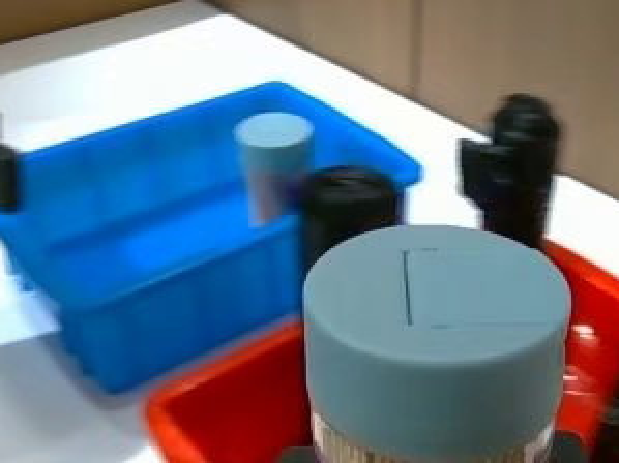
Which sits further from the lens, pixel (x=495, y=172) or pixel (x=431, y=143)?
pixel (x=431, y=143)

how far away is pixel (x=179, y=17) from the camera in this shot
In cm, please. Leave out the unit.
95.0

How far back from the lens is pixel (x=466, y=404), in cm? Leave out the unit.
12.5

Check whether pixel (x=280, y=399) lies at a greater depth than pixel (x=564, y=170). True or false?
False

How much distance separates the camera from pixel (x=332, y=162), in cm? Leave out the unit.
60.0

